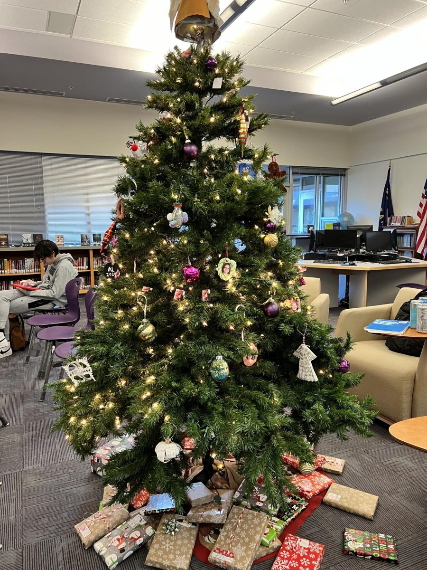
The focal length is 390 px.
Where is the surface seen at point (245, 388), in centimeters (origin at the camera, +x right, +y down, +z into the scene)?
(13, 41, 155)

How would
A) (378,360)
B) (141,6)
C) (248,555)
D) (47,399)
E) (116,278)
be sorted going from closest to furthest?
(248,555), (116,278), (378,360), (47,399), (141,6)

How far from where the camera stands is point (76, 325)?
5.12 m

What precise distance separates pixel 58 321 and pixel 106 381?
1982 millimetres

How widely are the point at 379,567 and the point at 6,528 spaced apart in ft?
5.10

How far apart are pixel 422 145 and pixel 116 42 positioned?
19.1ft

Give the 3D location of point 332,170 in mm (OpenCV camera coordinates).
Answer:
(2843, -2729, 9289)

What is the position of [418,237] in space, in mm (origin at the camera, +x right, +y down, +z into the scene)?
(3809, -878, 7227)

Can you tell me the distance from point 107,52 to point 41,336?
4.05 metres

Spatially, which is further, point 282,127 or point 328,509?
point 282,127

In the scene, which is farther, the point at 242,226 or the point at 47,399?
the point at 47,399

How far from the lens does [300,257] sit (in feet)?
5.67

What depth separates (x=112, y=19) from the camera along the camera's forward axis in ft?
14.5

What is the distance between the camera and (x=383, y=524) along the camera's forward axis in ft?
5.51

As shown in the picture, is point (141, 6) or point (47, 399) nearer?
point (47, 399)

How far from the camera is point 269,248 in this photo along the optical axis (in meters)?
1.63

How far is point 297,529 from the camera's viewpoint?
5.43ft

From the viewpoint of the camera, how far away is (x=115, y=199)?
737 centimetres

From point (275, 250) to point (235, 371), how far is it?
0.54 m

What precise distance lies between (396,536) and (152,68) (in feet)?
18.8

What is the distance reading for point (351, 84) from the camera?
6699 mm

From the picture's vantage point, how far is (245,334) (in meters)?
1.52

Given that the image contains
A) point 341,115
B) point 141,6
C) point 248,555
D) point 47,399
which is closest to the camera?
point 248,555
